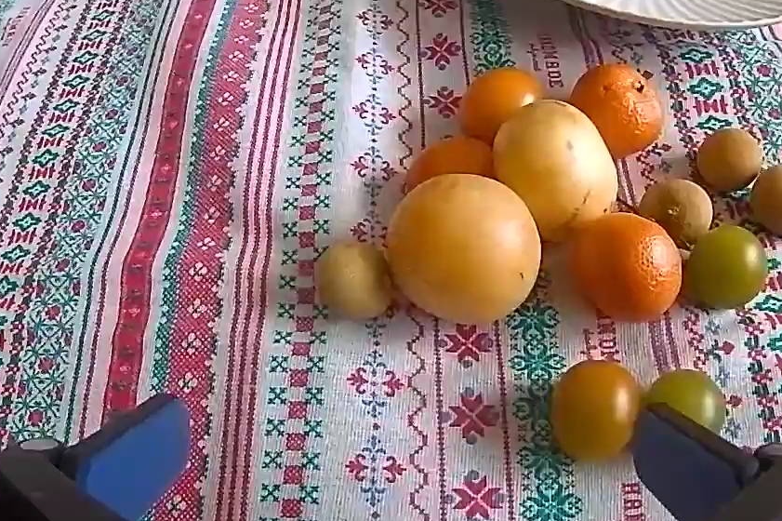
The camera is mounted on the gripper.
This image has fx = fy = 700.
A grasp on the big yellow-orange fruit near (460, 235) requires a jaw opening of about 4.9 centimetres.
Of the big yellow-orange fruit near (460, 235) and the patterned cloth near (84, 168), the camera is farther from the patterned cloth.
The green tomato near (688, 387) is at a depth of 19.9 centimetres.
